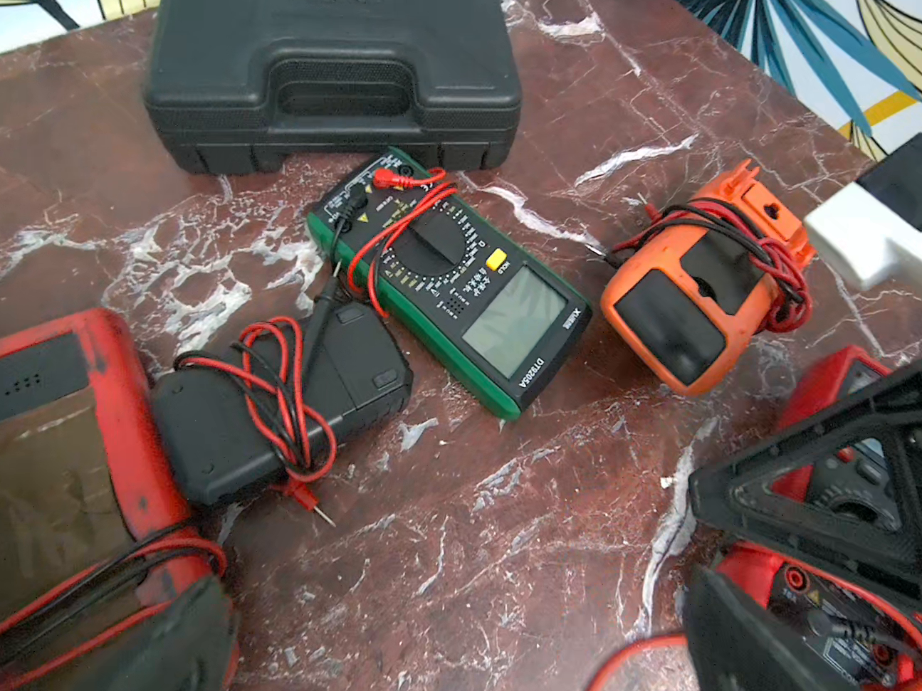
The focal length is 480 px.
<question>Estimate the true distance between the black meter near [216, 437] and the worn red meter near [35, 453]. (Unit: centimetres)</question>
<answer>7.6</answer>
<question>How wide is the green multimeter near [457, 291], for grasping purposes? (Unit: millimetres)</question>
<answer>81</answer>
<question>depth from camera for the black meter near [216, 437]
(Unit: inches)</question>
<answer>8.7</answer>
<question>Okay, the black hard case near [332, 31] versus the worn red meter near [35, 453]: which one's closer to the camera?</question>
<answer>worn red meter</answer>
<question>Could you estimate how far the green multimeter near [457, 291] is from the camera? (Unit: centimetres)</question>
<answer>27.9</answer>
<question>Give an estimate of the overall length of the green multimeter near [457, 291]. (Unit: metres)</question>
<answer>0.166</answer>
